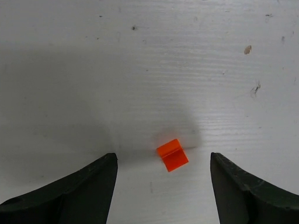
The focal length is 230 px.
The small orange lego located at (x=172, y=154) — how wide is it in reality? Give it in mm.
17 millimetres
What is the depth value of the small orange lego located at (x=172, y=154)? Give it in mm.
156 millimetres
